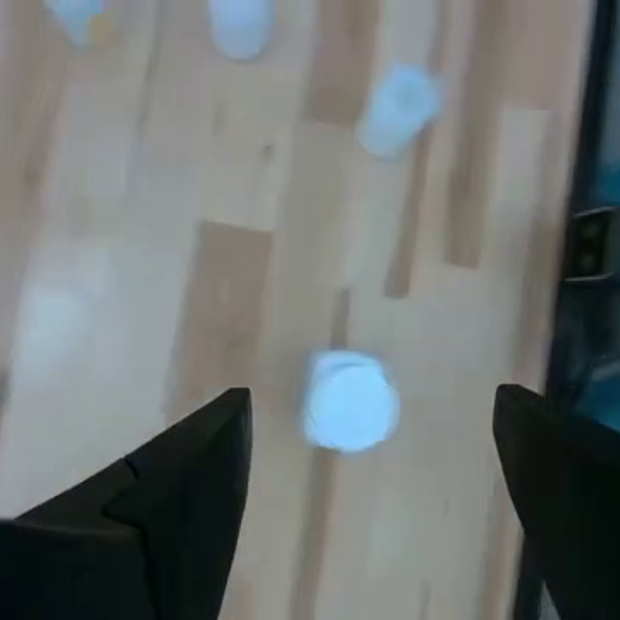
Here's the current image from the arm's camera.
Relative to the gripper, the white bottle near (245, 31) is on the left.
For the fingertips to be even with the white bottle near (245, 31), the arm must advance 25cm.
